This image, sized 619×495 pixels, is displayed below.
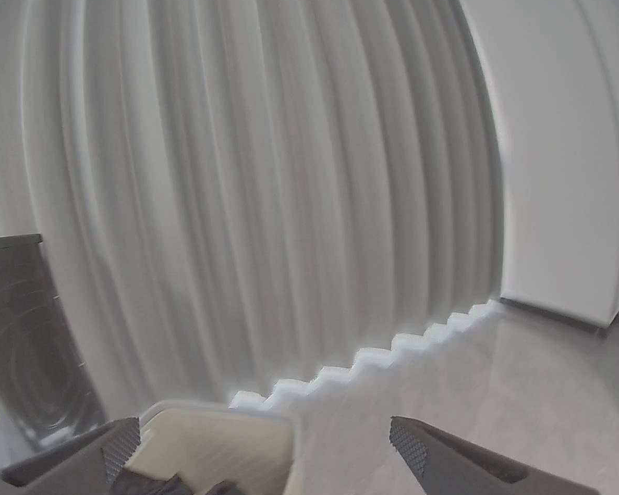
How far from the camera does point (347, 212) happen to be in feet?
3.503

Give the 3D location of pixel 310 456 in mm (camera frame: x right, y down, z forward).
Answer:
(24, 656, 706)

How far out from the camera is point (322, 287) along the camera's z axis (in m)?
1.083

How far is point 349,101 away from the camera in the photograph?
1.057m

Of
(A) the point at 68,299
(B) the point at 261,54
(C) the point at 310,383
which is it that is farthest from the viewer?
(C) the point at 310,383

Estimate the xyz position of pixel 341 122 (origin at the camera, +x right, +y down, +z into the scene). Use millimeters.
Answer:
(134, -496, 1046)

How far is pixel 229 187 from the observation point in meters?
0.857

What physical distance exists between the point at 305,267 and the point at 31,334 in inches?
36.13

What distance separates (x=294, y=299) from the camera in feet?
3.321

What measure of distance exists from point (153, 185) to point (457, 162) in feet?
4.599

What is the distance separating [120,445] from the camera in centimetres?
6.4

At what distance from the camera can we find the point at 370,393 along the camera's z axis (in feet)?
3.308

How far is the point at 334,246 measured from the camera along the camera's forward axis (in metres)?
1.060

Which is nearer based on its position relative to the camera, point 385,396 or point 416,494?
point 416,494

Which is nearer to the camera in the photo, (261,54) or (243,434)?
(243,434)

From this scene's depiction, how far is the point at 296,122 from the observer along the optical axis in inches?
38.09

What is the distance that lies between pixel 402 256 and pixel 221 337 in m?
0.873

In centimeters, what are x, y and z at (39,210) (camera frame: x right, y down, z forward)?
(-82.2, -14.7, 58.9)

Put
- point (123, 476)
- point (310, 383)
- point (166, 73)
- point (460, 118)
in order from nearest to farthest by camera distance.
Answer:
point (123, 476)
point (166, 73)
point (310, 383)
point (460, 118)

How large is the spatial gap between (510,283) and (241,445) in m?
1.872

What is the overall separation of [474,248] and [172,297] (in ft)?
5.028

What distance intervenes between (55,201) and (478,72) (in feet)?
7.261
